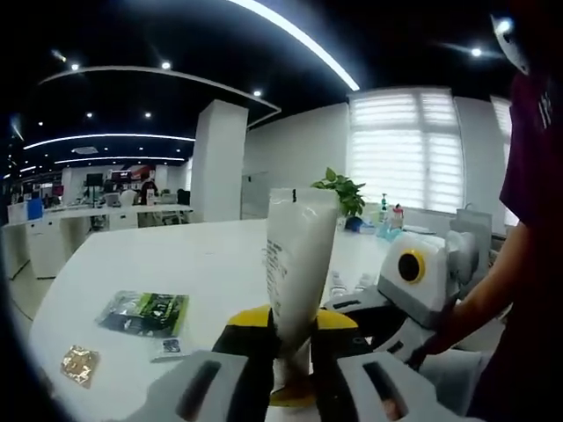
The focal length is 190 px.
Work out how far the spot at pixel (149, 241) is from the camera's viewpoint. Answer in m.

0.57 m

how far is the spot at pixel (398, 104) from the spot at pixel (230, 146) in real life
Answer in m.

2.71 m

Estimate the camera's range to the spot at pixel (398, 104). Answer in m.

1.93 m

